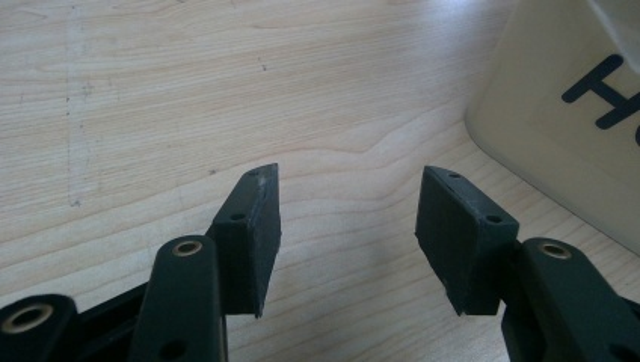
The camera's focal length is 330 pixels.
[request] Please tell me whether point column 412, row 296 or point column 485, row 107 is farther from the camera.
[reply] point column 485, row 107
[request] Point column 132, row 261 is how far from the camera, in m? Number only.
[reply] 0.121
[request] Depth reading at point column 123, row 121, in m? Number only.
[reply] 0.156
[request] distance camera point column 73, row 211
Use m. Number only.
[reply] 0.131
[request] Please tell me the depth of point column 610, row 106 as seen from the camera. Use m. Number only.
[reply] 0.104
